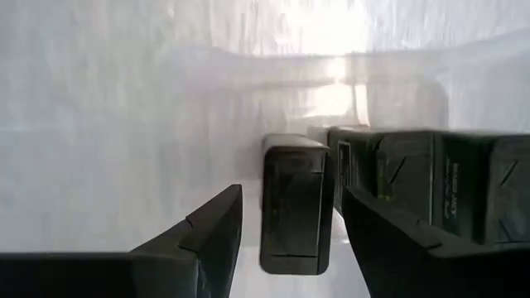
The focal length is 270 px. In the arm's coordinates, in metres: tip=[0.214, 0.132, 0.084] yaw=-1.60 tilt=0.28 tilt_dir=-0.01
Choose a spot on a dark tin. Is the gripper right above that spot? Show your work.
Dark tin: pixel (294, 203)
Spot straight below the gripper: (291, 195)
Offset right in the picture ~ 0.001 m
Offset up in the picture ~ -0.004 m
Picture right, in the arm's axes = (cos(yaw), sin(yaw)) = (cos(-1.60), sin(-1.60)) = (-0.029, -1.000)
Picture up, in the arm's axes = (-sin(yaw), cos(yaw)) = (1.000, -0.029)
Move = offset right * picture right + offset up * picture up = 0.001 * (-0.029, -1.000) + (-0.004) * (1.000, -0.029) = (-0.004, -0.001) m
New position = tip + move = (0.214, 0.132) + (-0.004, -0.001) = (0.210, 0.131) m
Length of the move = sqrt((-0.004)**2 + (-0.001)**2) = 0.004 m
Lined up (within 0.02 m)? 0.004 < 0.02, so yes
